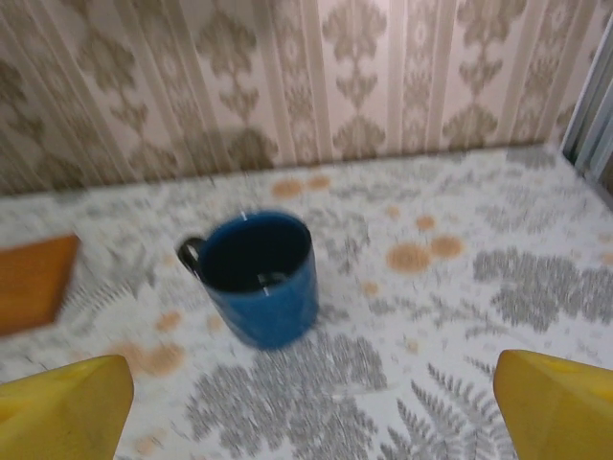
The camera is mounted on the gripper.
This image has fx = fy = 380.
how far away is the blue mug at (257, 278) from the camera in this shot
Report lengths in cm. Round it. 34
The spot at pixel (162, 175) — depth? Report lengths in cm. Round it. 53
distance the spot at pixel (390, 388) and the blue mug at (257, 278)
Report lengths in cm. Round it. 14
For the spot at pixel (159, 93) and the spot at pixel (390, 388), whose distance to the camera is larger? spot at pixel (159, 93)
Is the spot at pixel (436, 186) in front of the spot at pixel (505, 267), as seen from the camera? nope
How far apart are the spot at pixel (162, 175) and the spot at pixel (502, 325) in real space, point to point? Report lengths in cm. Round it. 46
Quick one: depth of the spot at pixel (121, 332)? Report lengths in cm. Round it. 35
